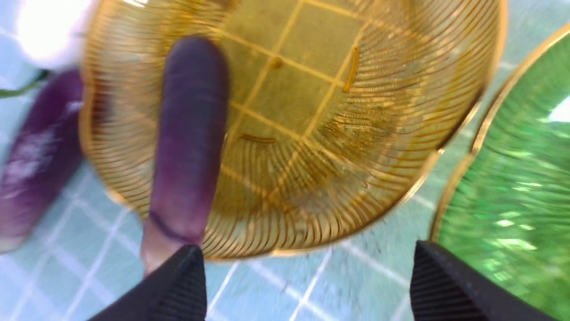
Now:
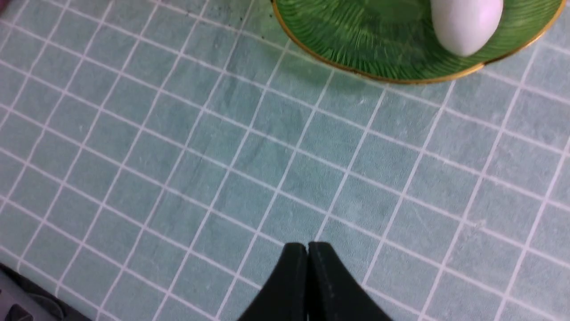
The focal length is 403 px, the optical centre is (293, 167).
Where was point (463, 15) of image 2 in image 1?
out of view
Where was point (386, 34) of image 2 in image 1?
out of view
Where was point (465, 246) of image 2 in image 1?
out of view
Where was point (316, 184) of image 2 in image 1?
out of view
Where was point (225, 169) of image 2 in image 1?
out of view
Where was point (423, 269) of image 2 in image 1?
out of view
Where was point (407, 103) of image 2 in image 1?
out of view
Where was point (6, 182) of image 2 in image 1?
out of view
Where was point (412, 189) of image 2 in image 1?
out of view
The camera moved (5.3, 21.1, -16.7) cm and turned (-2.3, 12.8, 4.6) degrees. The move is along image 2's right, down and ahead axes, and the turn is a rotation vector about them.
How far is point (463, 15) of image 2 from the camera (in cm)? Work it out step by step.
Match in image 1: out of view, so can't triangulate
Estimated depth ≈ 29.5 cm
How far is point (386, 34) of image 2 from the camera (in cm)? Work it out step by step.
Match in image 1: out of view, so can't triangulate
Estimated depth ≈ 35.5 cm
